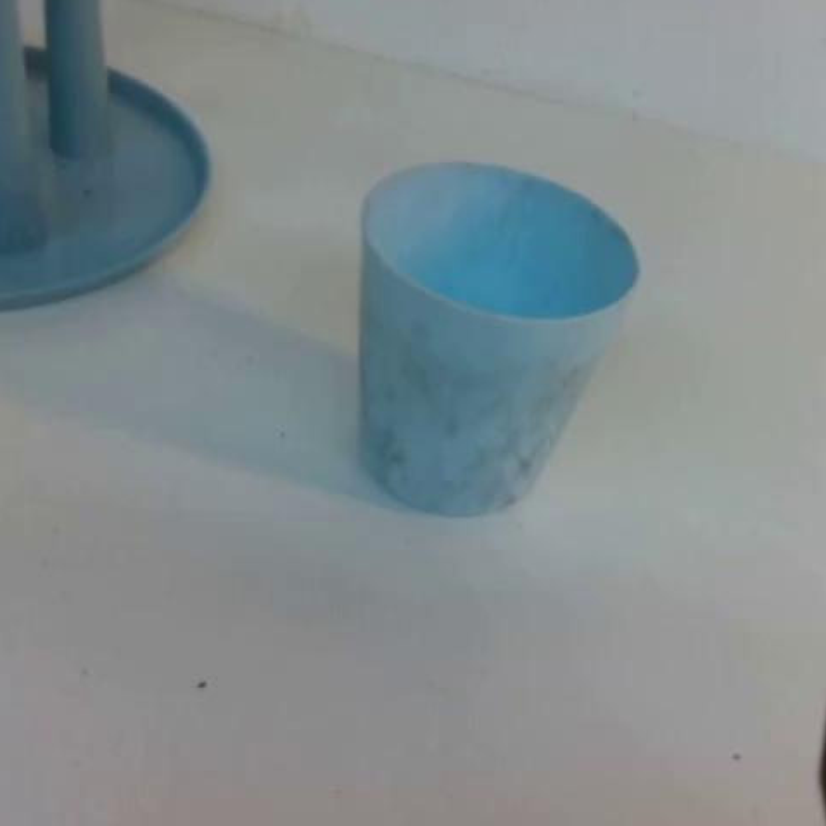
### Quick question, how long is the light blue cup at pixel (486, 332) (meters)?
0.104

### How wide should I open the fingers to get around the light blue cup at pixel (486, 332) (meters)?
0.068

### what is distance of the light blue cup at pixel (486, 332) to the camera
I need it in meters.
0.259

